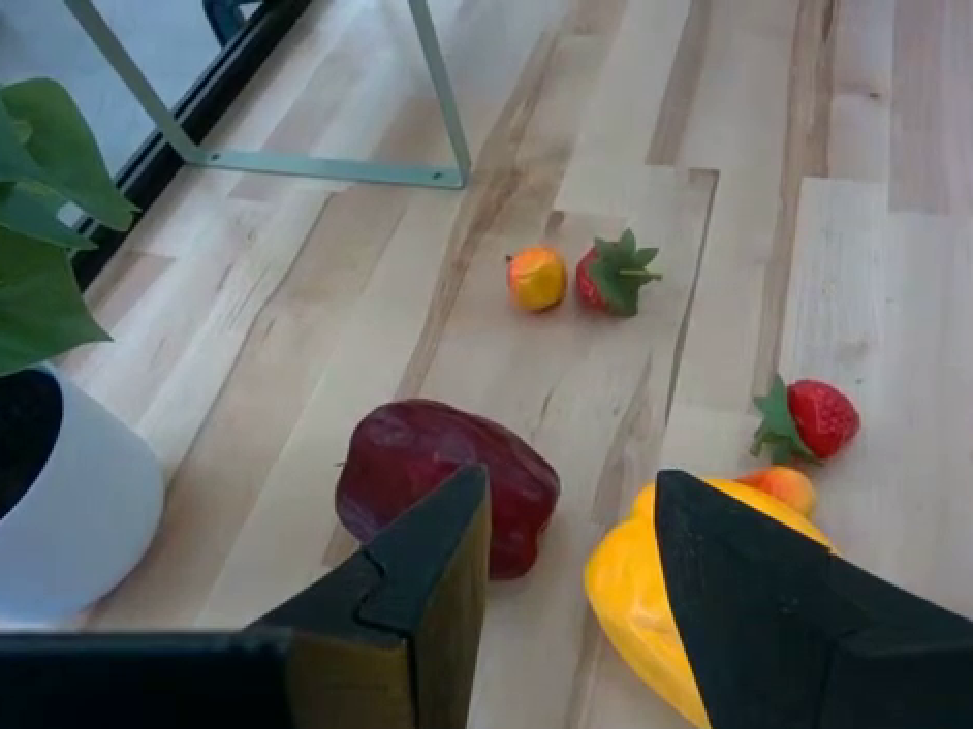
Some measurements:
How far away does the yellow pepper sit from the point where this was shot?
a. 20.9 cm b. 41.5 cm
a.
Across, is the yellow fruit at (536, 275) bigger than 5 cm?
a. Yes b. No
b.
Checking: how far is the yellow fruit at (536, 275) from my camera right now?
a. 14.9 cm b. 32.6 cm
b.
